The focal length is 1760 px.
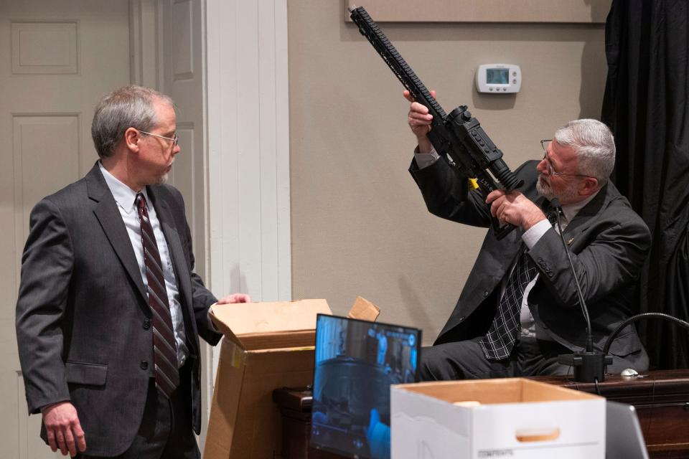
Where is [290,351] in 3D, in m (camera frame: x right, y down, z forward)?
(-0.14, 0.31, 4.43)

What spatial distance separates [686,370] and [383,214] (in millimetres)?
1972

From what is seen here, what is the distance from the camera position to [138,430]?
177 inches

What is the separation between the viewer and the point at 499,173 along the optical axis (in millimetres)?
5234

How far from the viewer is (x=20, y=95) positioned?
6859mm

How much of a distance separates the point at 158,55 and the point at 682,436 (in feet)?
10.4

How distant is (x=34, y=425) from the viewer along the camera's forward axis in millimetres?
6945

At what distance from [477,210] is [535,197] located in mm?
210

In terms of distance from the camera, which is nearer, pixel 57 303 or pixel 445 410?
pixel 445 410

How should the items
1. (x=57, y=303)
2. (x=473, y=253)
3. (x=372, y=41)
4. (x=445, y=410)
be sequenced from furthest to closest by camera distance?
(x=473, y=253)
(x=372, y=41)
(x=57, y=303)
(x=445, y=410)

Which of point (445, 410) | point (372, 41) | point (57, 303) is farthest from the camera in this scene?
point (372, 41)

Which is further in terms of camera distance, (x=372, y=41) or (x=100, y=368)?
(x=372, y=41)

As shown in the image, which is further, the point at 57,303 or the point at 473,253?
the point at 473,253

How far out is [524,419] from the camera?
106 inches

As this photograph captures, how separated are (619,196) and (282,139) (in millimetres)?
1341

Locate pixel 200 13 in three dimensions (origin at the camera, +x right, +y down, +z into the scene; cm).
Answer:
(-51, -76, 621)

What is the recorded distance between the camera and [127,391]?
4.46 meters

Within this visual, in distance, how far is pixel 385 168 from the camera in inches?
257

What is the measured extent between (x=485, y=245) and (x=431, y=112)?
0.57m

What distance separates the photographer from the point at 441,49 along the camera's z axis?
21.5ft

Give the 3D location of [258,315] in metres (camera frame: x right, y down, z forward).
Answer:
(-0.22, 0.22, 4.46)

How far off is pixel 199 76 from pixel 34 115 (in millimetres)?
957

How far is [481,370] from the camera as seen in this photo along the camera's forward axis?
5.51 metres
